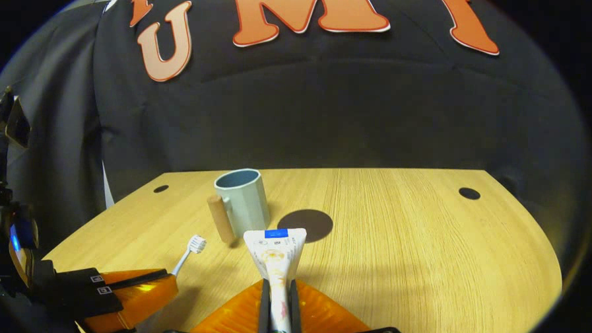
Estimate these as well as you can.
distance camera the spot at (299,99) 469 mm
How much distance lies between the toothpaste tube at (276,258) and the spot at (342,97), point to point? 410 mm
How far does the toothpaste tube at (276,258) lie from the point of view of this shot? 134 mm
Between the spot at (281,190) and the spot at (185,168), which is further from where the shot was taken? the spot at (185,168)
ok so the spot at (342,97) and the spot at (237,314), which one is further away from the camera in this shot the spot at (342,97)
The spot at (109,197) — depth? 693 mm
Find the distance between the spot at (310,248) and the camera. 274 mm
